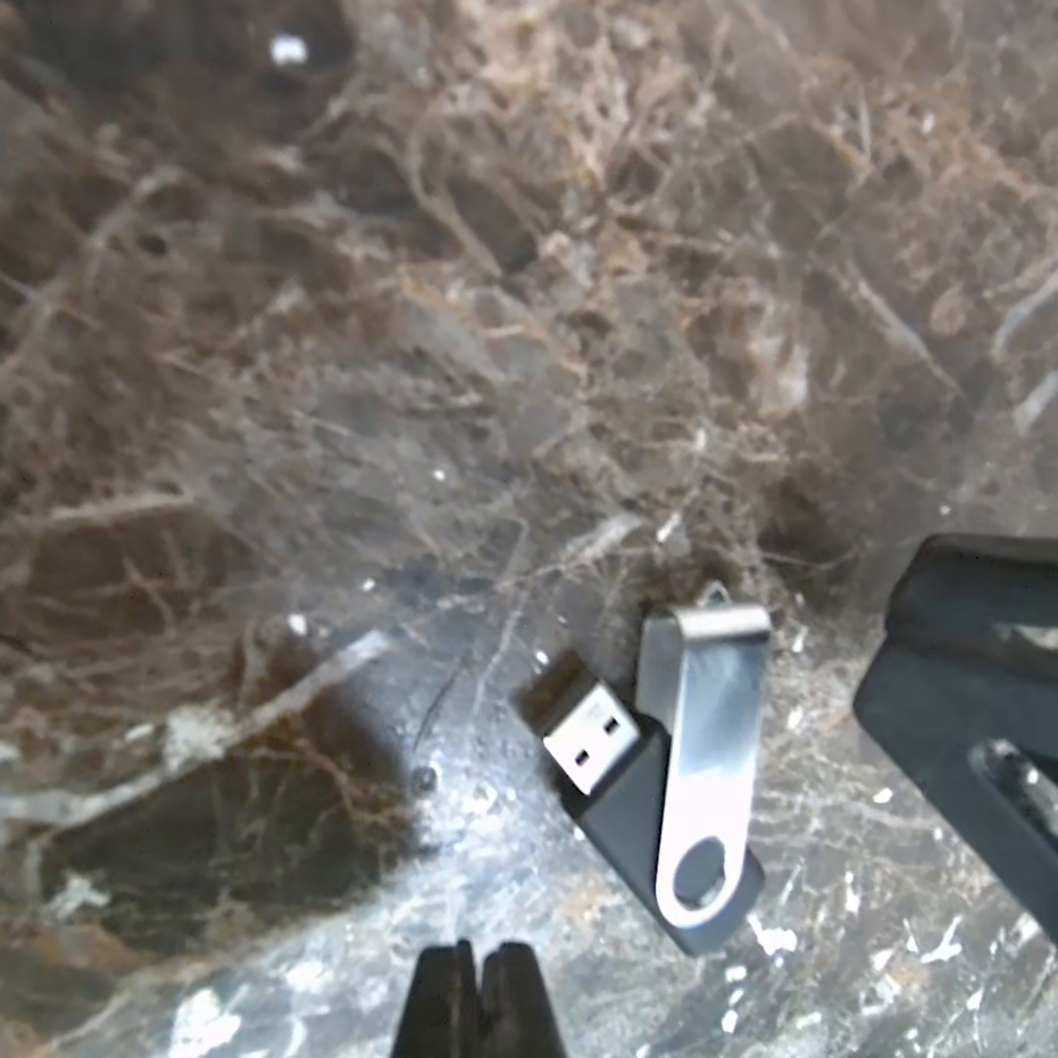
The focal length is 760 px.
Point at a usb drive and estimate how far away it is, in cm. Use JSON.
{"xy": [658, 764], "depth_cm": 11.2}
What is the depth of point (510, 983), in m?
0.084
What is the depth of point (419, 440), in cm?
9.4
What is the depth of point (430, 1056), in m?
0.074
